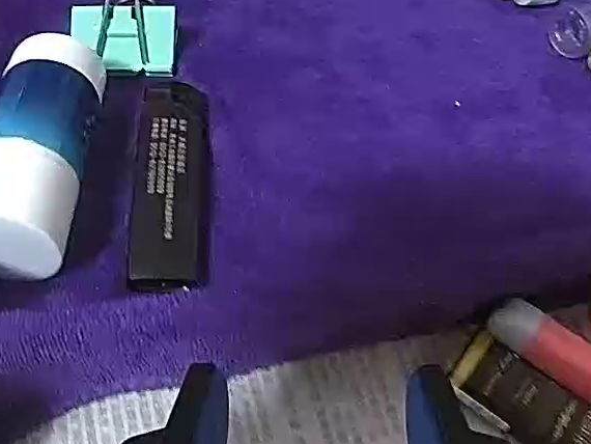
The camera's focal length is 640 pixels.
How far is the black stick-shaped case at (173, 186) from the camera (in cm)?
20.2
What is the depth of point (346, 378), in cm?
18.1
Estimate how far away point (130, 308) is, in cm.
14.3
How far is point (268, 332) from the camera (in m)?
0.159
